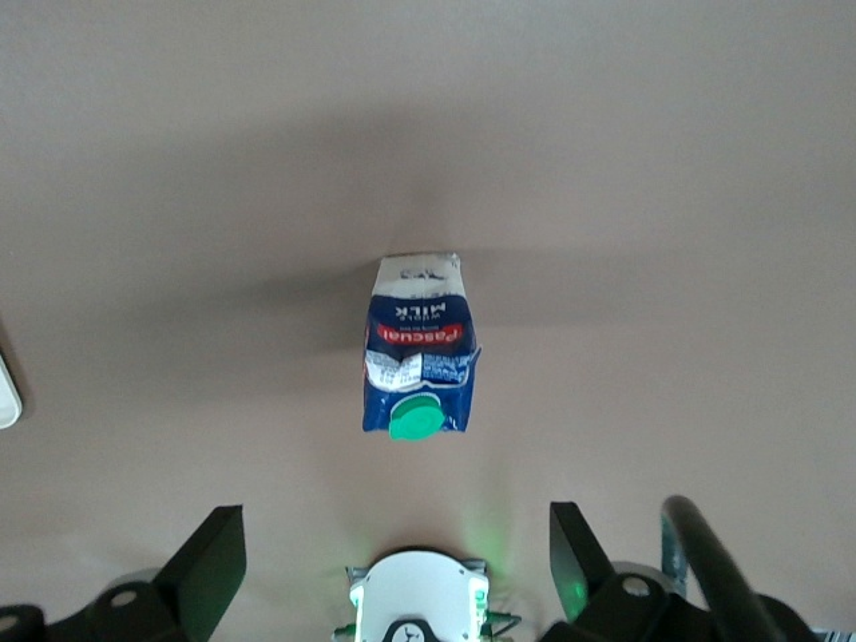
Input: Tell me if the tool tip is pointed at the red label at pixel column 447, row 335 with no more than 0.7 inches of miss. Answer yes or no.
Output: No.
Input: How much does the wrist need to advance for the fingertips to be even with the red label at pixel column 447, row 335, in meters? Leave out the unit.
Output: 0.173
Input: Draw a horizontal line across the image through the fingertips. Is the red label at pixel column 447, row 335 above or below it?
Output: Above.
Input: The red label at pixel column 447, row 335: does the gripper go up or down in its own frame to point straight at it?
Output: up
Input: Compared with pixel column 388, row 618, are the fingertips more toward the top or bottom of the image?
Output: Top.
